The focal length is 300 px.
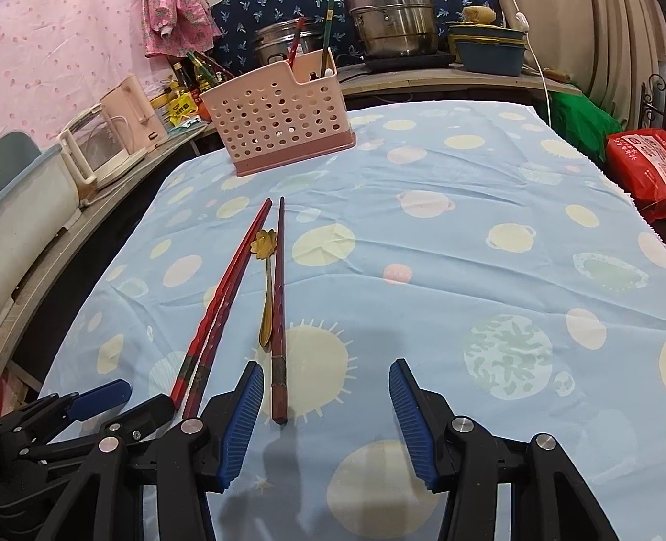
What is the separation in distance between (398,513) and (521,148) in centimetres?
37.5

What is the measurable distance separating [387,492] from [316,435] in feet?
0.153

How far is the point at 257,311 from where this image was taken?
0.204 metres

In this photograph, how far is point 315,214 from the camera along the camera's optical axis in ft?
0.902

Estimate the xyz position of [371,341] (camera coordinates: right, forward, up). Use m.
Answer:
(0.022, 0.163, -0.040)

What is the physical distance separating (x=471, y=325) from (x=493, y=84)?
70.6 centimetres

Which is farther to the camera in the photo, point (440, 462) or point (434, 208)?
point (434, 208)

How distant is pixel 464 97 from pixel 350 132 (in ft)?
1.731

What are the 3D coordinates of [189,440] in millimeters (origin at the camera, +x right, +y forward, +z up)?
(-39, 64, -46)

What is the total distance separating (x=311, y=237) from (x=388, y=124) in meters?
0.282

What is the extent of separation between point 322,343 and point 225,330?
0.076 meters

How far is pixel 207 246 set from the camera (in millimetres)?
292

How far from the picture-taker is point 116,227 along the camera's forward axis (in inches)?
24.92

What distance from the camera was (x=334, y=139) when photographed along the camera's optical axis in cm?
37.9

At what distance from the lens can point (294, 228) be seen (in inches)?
10.45

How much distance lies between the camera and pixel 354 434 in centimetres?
12.6

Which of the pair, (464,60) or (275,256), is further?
(464,60)

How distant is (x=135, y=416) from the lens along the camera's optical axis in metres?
0.124

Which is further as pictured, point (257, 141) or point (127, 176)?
point (127, 176)

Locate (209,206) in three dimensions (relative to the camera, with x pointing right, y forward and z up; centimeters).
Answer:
(-16.5, 36.9, 8.8)

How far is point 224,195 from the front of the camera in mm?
382

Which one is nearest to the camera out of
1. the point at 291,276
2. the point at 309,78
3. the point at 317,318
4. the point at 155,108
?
the point at 317,318

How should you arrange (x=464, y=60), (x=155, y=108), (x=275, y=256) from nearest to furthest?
(x=275, y=256)
(x=464, y=60)
(x=155, y=108)
